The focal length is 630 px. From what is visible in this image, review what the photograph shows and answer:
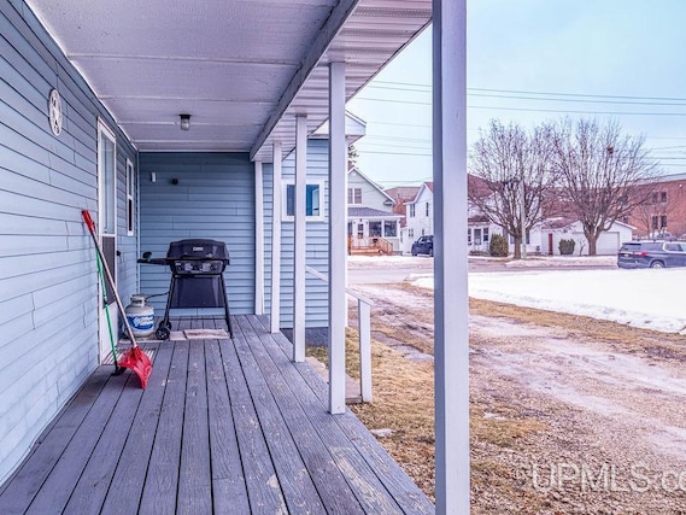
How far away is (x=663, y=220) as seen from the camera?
13772mm

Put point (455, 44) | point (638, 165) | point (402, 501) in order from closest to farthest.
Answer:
point (455, 44) < point (402, 501) < point (638, 165)

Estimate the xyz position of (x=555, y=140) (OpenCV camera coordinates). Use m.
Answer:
(8.79, -4.84, 25.95)

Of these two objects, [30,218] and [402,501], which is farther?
[30,218]

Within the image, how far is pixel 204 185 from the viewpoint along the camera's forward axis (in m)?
8.70

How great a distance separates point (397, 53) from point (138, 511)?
2.70 meters

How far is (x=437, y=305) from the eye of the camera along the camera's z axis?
6.97 ft

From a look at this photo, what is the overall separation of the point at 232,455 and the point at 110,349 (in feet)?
10.5

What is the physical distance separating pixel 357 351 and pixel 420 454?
444 cm

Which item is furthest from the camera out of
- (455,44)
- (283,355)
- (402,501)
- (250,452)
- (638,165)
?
(638,165)

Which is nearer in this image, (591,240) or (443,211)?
(443,211)

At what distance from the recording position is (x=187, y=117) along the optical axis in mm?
6067

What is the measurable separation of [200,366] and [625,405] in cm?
414

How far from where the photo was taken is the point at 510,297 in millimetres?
14798

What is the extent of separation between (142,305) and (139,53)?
3.39 meters

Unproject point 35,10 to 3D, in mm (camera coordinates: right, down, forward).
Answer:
(-1603, -1289, 3317)

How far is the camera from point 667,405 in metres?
6.13

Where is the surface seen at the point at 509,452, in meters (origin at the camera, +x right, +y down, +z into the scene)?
(1.25, 1.46, 4.70)

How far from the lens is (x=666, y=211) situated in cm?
1342

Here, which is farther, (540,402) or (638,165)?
(638,165)

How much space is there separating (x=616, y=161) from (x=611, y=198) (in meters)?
1.83

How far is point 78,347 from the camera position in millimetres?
4618

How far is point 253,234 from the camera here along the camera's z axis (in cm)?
883
